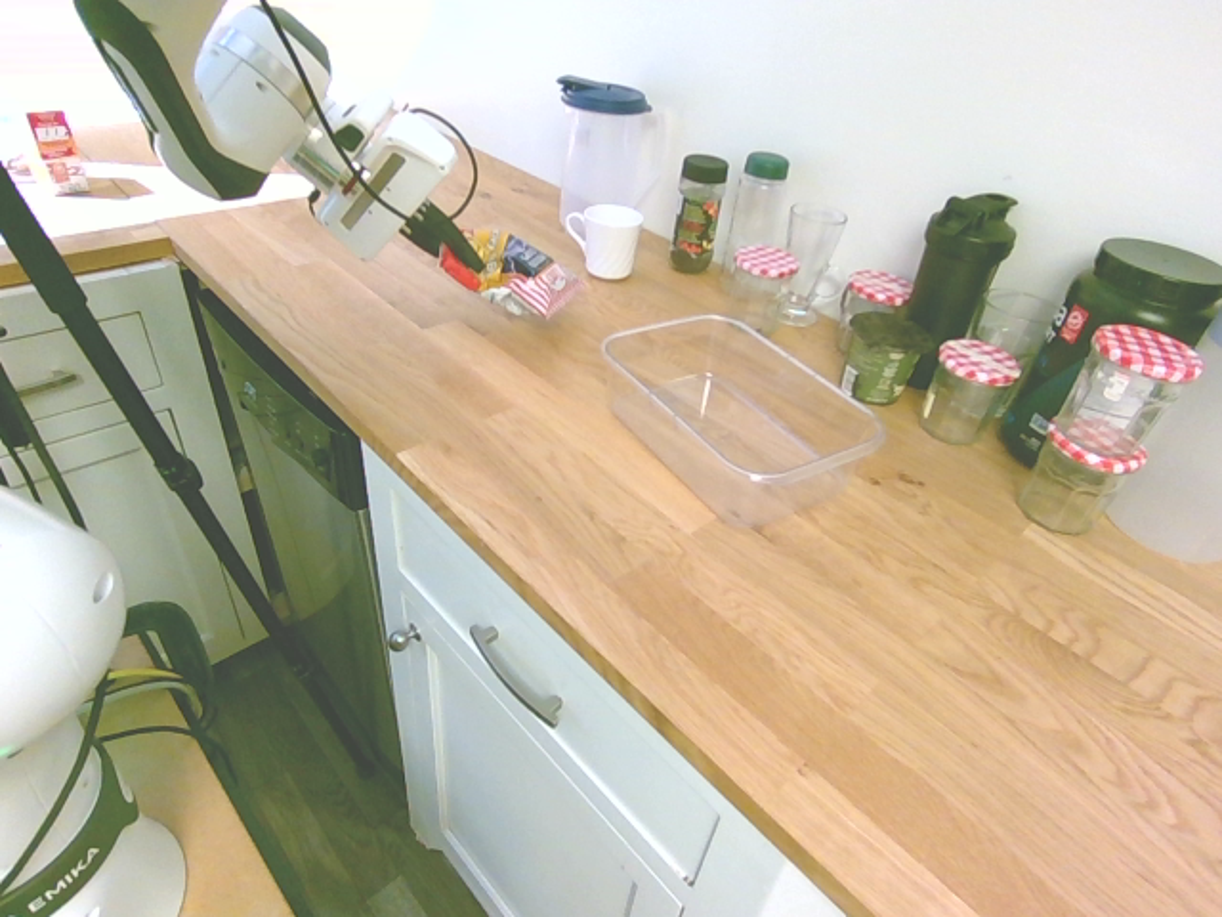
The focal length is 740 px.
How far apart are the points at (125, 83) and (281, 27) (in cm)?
15.5
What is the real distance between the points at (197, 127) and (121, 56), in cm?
8.2
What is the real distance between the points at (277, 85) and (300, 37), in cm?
4.8
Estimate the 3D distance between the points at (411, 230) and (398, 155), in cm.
9.7
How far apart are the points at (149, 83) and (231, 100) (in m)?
0.118
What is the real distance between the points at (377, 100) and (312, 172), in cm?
10.3
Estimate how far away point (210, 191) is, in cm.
67.4
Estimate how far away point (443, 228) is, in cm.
84.9
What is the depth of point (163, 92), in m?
0.544
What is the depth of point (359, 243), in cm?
87.9
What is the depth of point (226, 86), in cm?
64.2
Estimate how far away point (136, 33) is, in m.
0.494
